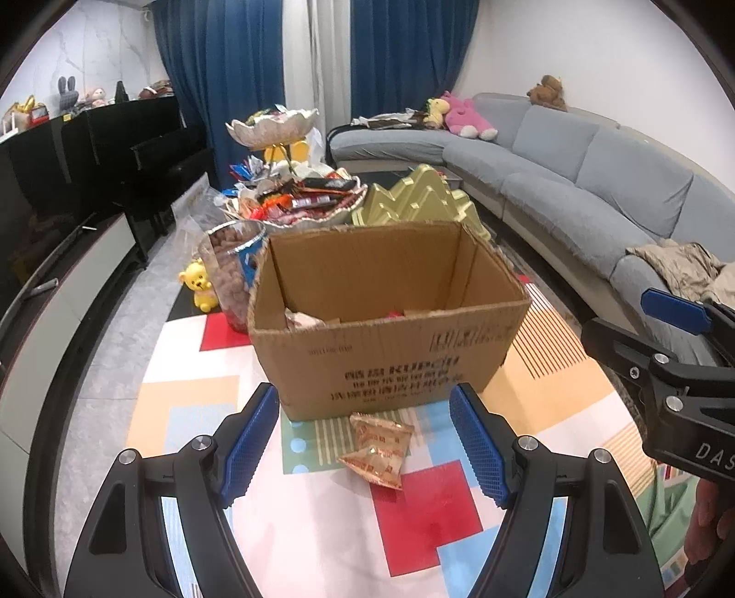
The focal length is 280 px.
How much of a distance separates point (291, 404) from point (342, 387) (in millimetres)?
56

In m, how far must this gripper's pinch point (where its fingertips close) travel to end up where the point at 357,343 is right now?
0.084

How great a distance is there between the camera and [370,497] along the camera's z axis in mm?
232

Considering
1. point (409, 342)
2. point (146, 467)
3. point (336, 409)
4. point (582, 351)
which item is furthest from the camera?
point (582, 351)

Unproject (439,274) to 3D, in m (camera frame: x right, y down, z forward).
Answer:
(0.099, -0.051, 0.363)

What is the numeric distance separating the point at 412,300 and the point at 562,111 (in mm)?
2087

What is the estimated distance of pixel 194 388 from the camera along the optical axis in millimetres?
322

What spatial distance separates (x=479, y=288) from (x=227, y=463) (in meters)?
0.304

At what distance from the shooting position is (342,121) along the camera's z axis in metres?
2.122

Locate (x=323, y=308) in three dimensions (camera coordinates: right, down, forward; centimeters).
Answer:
(-5.5, -0.5, 37.1)

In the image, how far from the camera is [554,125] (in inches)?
48.84

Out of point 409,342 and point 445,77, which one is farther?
point 445,77

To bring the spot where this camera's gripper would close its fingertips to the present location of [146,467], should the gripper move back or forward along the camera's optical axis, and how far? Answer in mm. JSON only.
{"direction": "back", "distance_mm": 71}

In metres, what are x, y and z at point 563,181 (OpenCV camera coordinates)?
(1.116, -0.739, 1.167)

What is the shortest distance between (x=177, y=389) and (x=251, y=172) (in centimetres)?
72.7

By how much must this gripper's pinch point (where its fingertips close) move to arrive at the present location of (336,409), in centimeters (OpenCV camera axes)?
(-2.8, 6.6, 15.1)

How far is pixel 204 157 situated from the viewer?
1.755 meters

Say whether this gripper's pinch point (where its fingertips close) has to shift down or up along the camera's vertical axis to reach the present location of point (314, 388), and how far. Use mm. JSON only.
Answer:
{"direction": "down", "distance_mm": 33}

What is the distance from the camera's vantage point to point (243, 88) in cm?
162.4

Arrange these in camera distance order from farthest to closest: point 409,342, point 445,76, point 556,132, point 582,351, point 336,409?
point 445,76 → point 556,132 → point 582,351 → point 336,409 → point 409,342

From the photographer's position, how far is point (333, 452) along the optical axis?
269mm

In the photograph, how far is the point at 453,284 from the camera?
14.52 inches

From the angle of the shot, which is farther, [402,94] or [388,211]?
[402,94]

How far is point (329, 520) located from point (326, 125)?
267.8 cm

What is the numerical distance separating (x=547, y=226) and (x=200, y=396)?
1.183 m

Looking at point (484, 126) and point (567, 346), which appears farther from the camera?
point (484, 126)

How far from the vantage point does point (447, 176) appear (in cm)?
160.5
